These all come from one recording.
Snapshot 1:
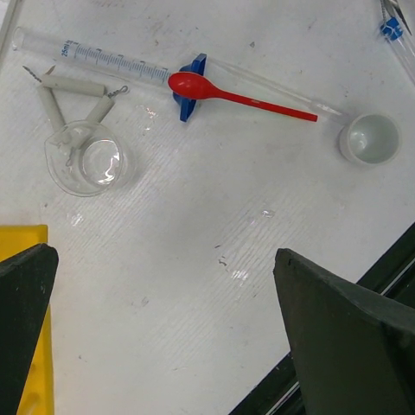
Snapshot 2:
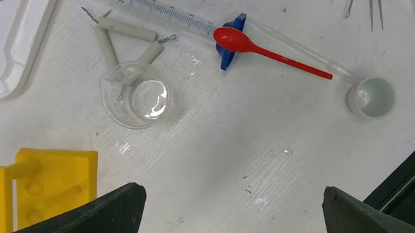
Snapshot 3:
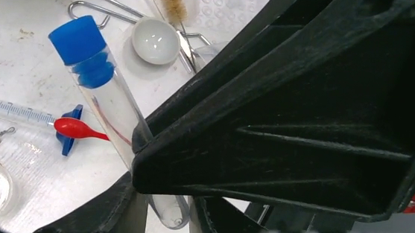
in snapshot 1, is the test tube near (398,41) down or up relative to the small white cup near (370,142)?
Up.

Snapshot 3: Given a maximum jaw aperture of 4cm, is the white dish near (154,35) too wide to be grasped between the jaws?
Yes.

